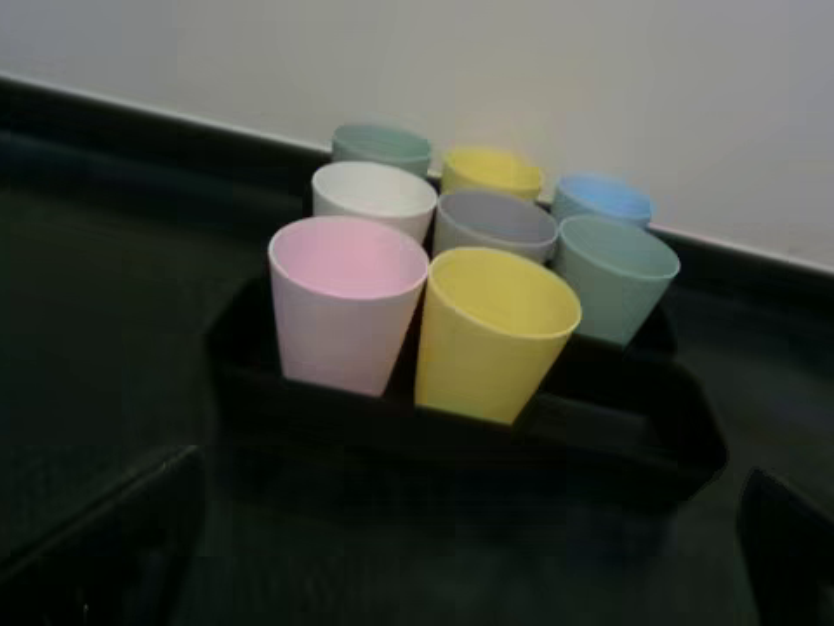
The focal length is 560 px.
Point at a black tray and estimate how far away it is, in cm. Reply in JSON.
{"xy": [591, 416], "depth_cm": 35.3}
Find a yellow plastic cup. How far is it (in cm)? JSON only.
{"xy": [503, 338], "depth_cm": 26.2}
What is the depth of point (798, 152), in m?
0.507
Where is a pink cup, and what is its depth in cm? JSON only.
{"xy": [348, 263], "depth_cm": 31.5}
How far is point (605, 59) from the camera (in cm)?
48.0
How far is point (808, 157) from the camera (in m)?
0.508
